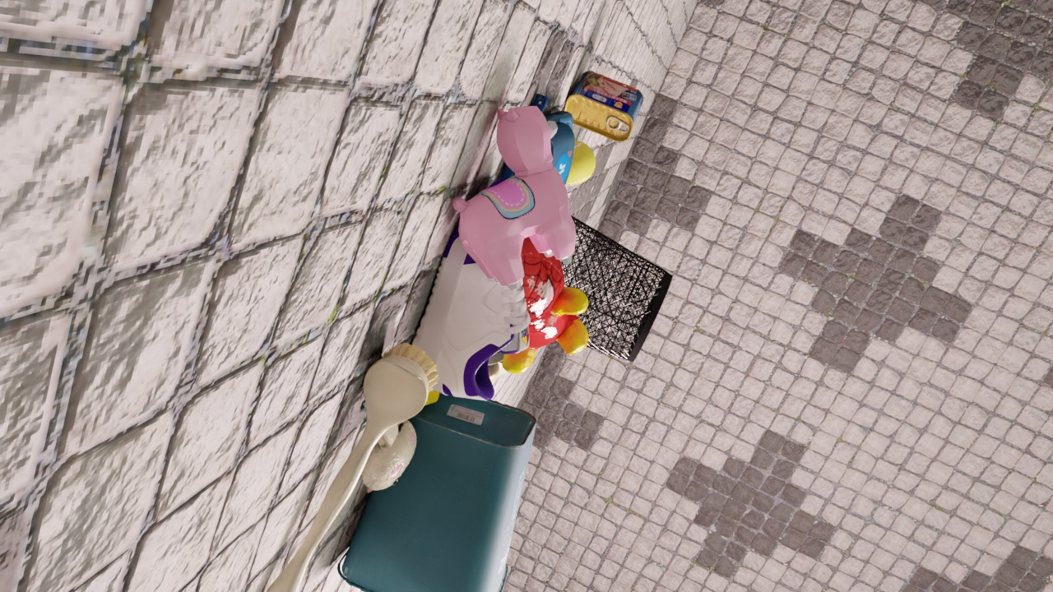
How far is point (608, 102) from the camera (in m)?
1.02
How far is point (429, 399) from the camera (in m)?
0.80
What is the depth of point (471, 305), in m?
0.75
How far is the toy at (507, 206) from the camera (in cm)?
71.7
